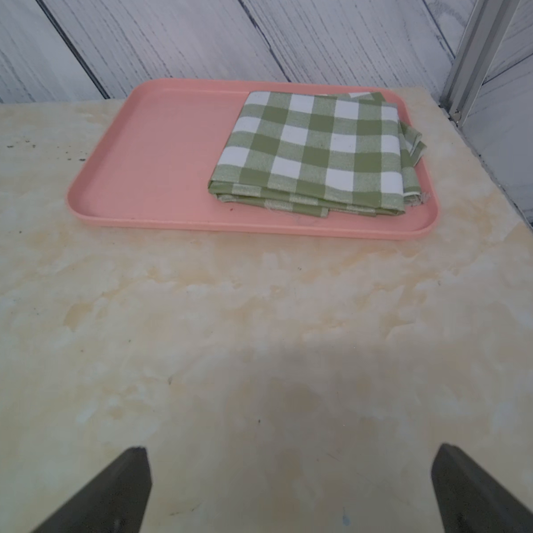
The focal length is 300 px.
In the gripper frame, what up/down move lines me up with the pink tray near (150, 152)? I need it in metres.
up by 0.062 metres

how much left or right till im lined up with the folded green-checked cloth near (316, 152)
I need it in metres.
right by 0.018 metres

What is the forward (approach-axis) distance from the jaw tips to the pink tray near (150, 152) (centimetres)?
roughly 23.2 centimetres

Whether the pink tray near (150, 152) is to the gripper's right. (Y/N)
N

